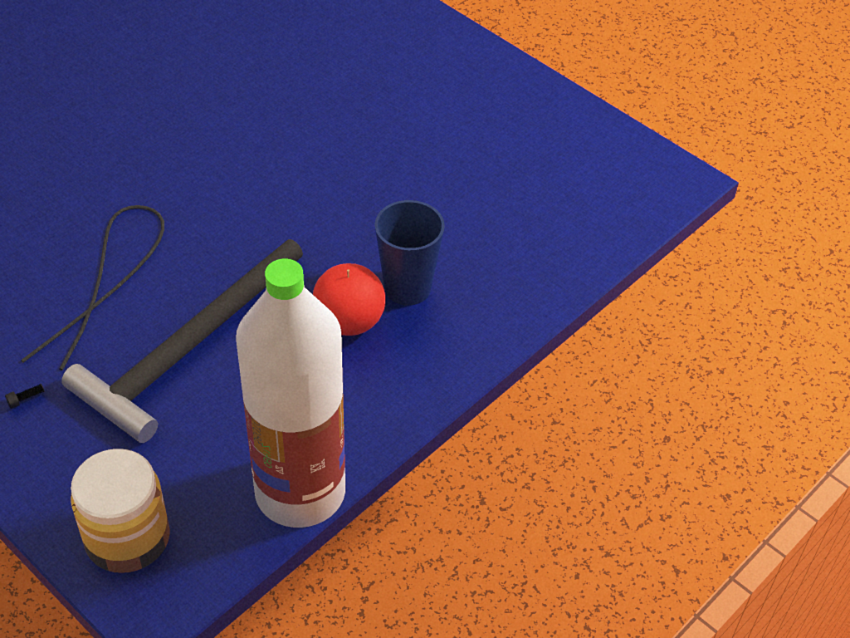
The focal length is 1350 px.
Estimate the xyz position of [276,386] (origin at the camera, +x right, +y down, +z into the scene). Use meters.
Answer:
(-0.123, 0.056, 1.112)

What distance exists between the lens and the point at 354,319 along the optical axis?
4.552 ft

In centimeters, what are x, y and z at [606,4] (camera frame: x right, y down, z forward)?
(38.9, -67.4, 288.7)

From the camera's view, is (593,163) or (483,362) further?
(593,163)

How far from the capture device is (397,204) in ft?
4.669

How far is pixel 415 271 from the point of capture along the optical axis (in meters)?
1.411

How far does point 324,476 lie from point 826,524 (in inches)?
17.36

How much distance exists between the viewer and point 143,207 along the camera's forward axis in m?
1.541

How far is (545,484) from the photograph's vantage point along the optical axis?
82.26 inches

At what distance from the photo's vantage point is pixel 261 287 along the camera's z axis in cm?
145.3

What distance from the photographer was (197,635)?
120.4 cm

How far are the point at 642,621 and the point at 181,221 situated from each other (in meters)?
0.903

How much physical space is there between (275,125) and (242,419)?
1.452 ft

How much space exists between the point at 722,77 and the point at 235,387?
65.86 inches

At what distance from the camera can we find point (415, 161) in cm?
160.9

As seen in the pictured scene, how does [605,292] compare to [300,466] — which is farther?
[605,292]

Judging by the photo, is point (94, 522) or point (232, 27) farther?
point (232, 27)
